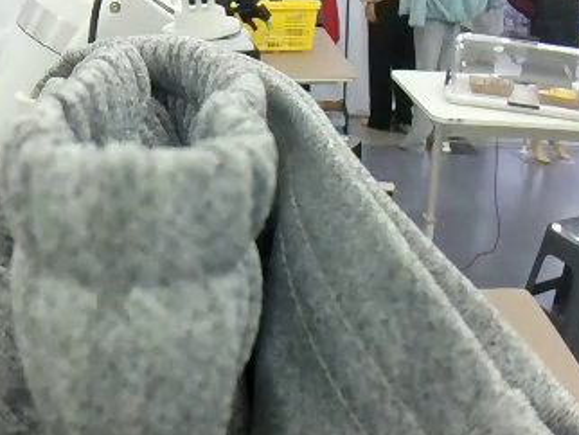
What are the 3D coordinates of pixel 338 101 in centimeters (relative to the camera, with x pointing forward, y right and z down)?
(438.9, 34.0, -79.1)

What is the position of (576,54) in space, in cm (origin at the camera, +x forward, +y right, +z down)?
(173.4, 83.4, -48.1)

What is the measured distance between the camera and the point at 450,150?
13.389ft

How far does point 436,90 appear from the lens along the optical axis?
191.7 cm

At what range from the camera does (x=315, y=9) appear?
245.2cm

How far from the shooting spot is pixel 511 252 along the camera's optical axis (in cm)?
284.4

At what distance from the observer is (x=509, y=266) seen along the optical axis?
2.715m

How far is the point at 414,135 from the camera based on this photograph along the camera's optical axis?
13.493 ft

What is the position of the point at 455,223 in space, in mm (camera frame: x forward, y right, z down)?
(3095, 807, 24)

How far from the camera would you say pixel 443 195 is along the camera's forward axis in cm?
343.1

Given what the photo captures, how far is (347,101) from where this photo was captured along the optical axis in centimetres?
462.1

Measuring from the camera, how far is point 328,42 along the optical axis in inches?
105.05
